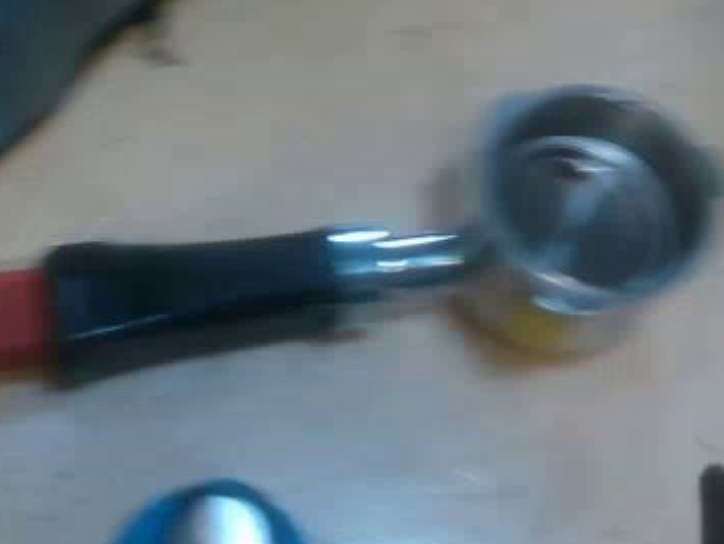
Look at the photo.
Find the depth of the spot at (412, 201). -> That's 13.1in.
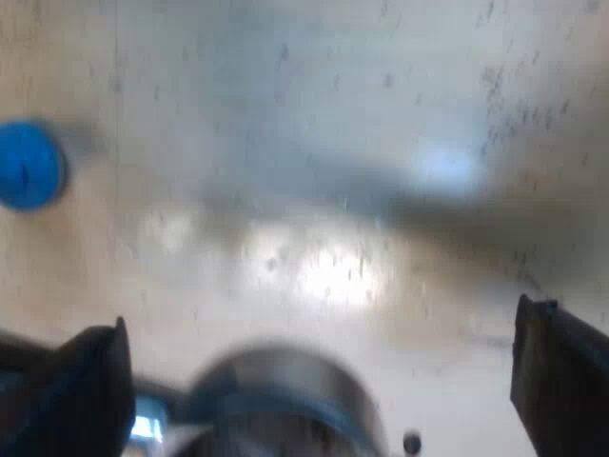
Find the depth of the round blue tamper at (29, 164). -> That's 12.5in.
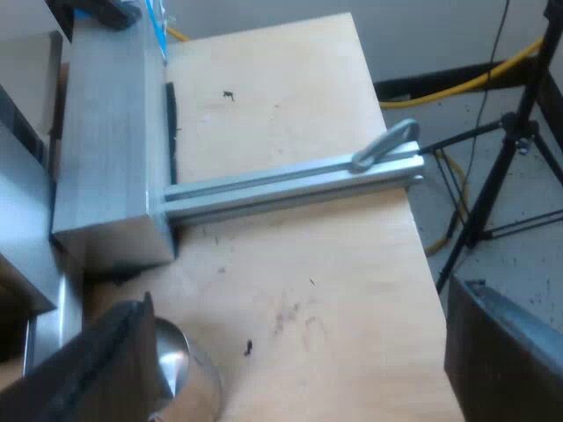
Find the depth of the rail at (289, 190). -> That's 19.4in.
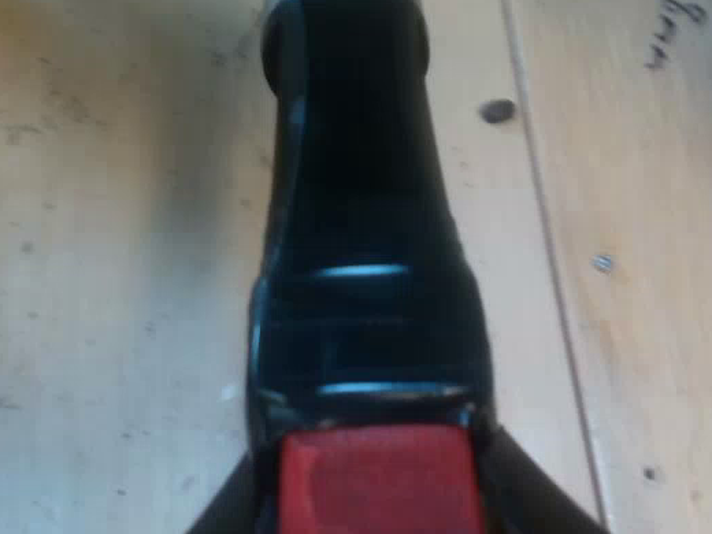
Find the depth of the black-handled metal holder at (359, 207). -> That's 4.2in.
